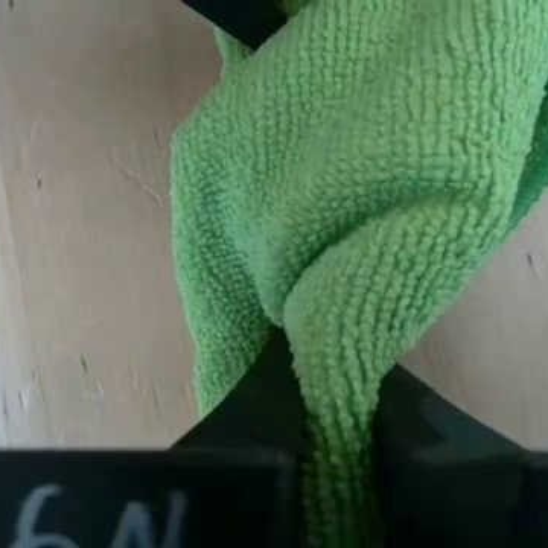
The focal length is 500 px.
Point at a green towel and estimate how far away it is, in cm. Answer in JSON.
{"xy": [343, 343], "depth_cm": 7.6}
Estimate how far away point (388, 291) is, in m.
0.077
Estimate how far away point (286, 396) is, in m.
0.073
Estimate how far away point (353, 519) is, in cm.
7.4
